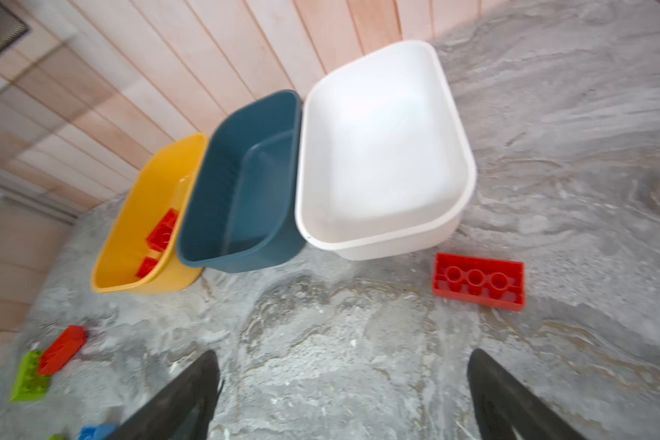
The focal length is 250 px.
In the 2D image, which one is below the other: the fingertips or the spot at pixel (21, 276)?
In the 2D image, the fingertips are below the spot at pixel (21, 276).
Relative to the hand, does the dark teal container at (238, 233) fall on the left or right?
The answer is left.
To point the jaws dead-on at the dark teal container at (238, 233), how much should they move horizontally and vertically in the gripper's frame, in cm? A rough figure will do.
Move 16 cm to the left and 9 cm down.
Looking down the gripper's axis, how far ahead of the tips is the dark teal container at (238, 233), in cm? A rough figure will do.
It's 27 cm.
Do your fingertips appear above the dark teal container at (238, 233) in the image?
No.
